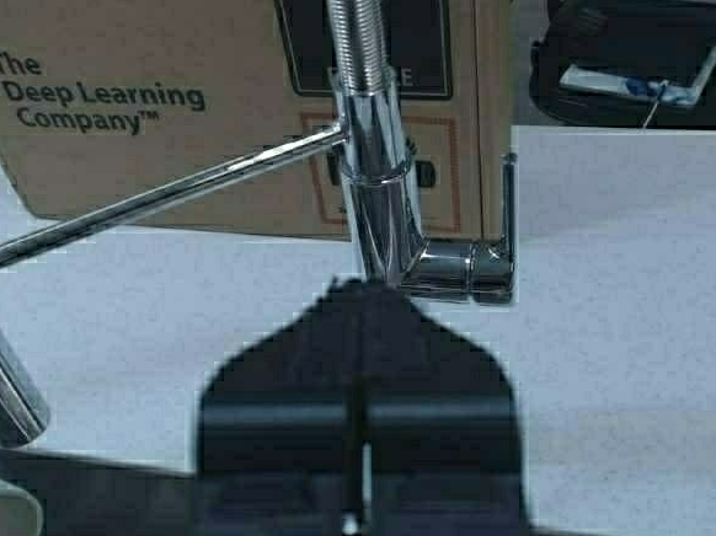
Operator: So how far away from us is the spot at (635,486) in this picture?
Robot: 56.7 centimeters
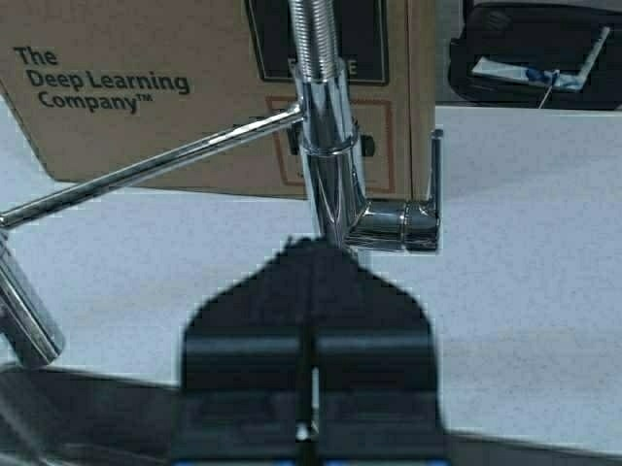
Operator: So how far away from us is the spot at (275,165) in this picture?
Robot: 78.5 centimeters
